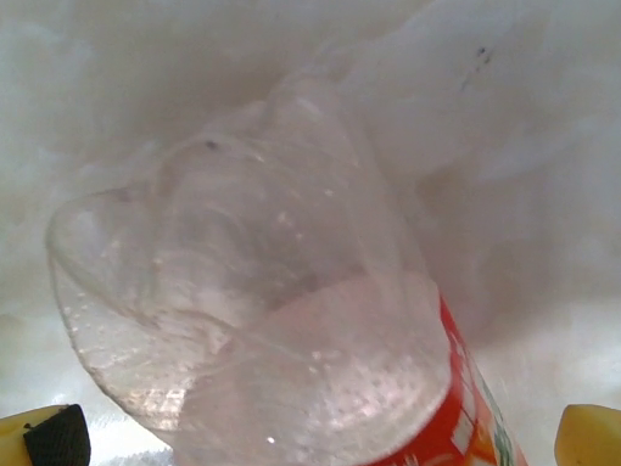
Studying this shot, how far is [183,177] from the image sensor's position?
0.381 feet

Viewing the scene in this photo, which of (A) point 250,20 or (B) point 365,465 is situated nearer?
(B) point 365,465

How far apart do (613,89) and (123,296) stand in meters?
0.124

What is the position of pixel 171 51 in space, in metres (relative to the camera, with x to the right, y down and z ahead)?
(-0.032, -0.042, 0.111)

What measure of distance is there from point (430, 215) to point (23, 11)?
0.346 ft

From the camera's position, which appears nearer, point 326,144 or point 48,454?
point 48,454

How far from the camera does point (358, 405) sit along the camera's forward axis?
8.5cm

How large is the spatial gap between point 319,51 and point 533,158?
0.056 meters

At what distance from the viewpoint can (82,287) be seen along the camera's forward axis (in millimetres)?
118

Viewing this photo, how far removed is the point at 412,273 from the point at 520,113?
4.5 cm

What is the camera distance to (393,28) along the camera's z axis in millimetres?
109

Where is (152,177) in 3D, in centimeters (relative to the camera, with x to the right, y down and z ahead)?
(-3.8, -1.3, 11.7)

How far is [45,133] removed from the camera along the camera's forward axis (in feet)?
0.380

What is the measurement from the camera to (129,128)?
11.5 cm

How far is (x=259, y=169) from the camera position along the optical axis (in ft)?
0.377

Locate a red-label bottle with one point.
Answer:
(294,365)

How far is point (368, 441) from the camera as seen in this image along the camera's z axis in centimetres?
8.0
